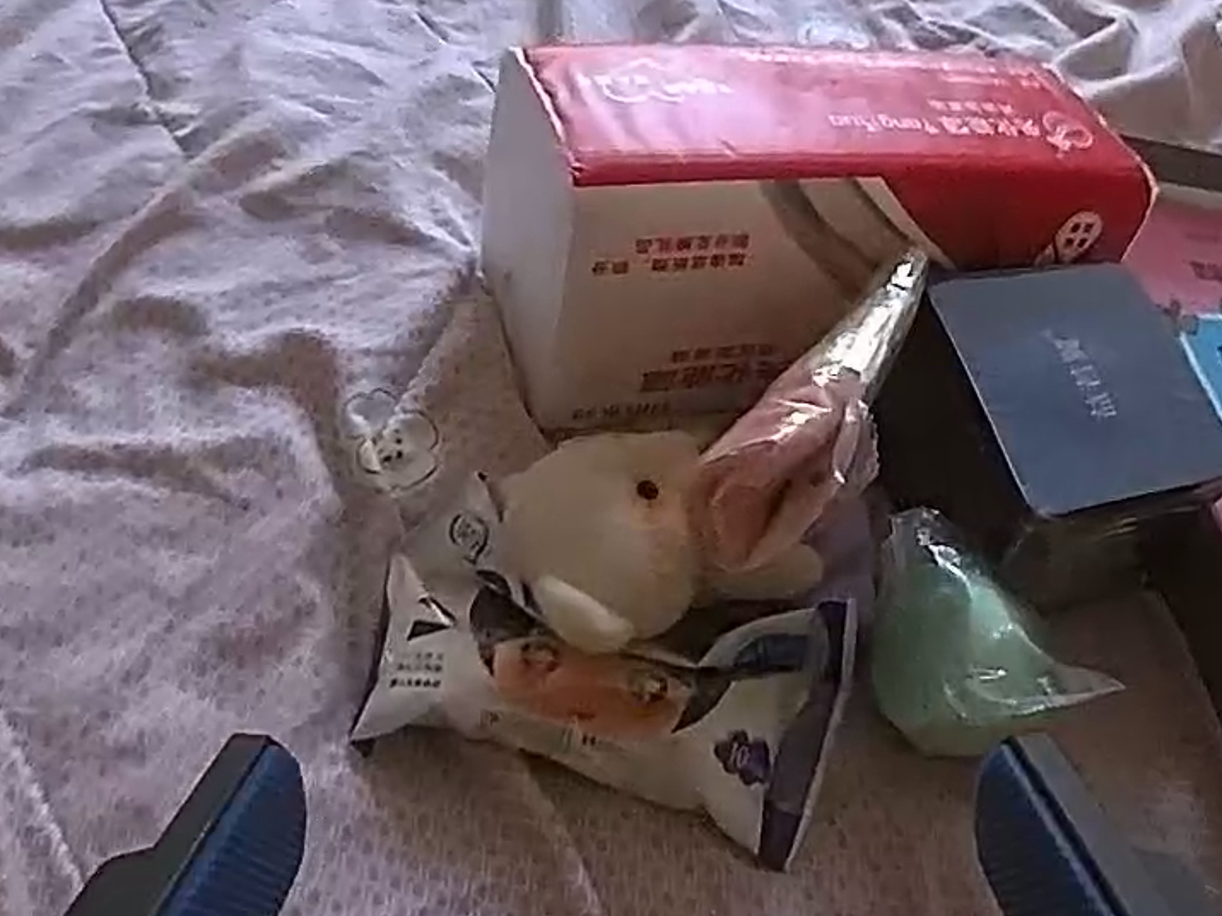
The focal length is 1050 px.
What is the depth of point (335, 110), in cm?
33.2
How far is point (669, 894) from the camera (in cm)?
21.4
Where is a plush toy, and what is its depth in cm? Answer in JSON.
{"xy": [605, 556], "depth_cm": 22.1}
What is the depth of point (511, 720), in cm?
21.9
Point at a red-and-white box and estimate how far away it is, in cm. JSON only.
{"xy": [691, 209], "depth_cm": 23.5}
